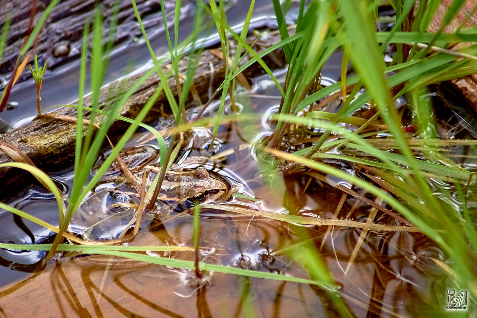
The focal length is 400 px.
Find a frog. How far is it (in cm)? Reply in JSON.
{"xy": [172, 182], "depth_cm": 19.5}
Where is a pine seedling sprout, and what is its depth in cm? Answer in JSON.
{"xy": [38, 80], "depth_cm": 17.4}
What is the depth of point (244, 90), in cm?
22.6
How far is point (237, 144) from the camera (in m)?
0.205
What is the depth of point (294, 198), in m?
0.182
